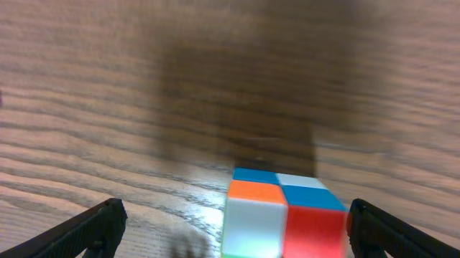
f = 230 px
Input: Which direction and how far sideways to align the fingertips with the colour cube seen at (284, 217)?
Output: 23 mm right
